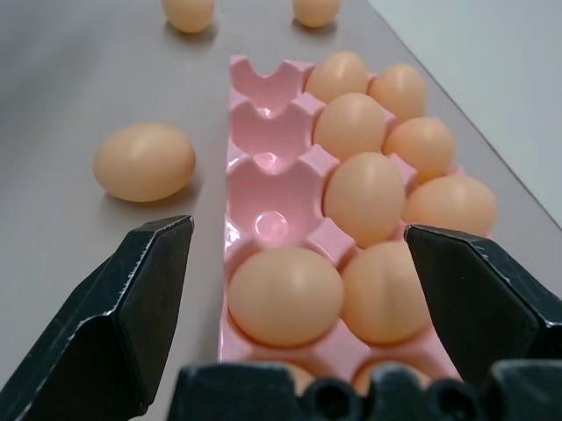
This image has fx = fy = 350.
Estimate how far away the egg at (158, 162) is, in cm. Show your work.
Physical size ≈ 4.8 cm
Opposite edges: (94, 162), (195, 162)
Apparent size = 195 − 94 = 101 px
Depth = focal length × physical size / apparent size = 350 × 4.8 / 101 = 16.6 cm
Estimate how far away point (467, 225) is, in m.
0.17
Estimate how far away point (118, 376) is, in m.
0.06
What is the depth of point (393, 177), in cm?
17.1
